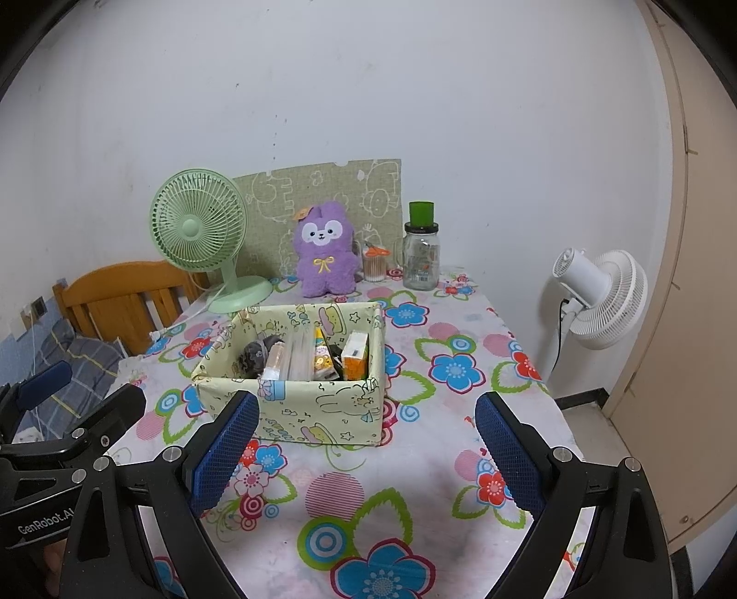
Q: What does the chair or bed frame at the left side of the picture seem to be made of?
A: It seems to be made of wood.
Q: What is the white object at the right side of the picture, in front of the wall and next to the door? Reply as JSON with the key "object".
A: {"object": "electric fan"}
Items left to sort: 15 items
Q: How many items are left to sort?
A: 15 items
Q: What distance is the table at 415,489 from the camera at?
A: 23.7 cm
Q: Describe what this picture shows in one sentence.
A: A black two-jawed gripper reaches toward a table with a floral cloth, which holds a patterned box of small items, a fan, a plush toy and some jars, in a room with pale walls.
